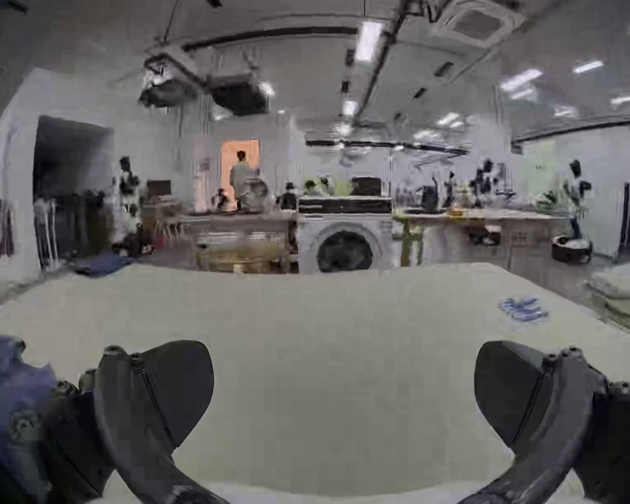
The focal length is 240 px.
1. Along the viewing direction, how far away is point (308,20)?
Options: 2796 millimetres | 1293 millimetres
2796 millimetres
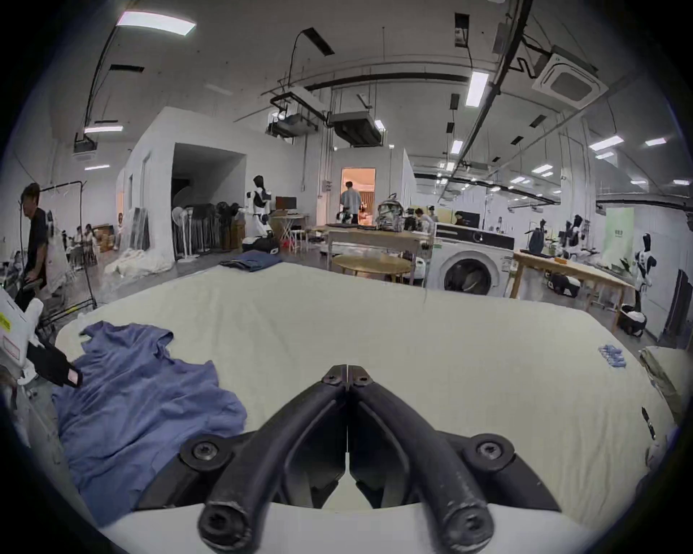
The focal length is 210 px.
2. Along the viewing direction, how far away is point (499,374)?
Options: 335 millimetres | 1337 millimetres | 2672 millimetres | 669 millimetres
335 millimetres
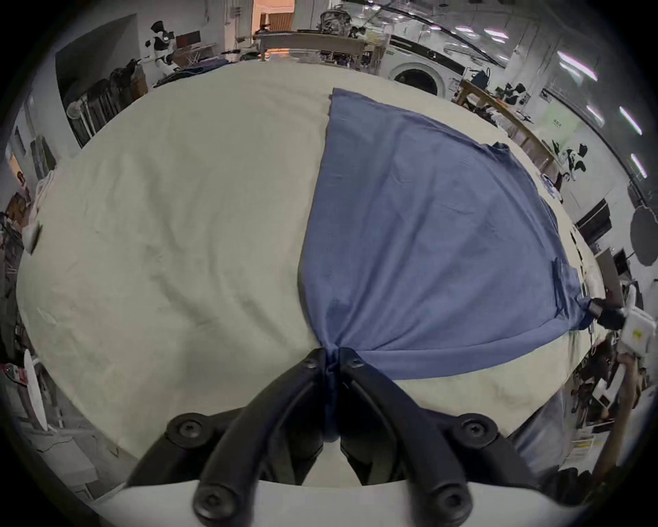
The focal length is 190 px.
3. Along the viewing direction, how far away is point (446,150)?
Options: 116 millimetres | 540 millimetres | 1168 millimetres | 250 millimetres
250 millimetres
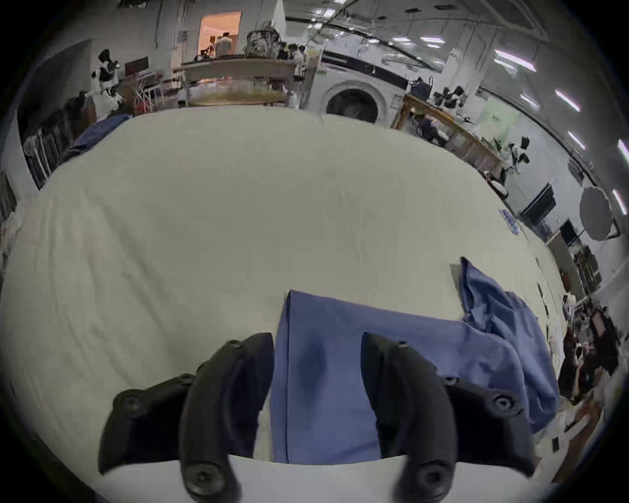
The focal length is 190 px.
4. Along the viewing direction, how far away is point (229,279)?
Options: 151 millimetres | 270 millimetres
151 millimetres
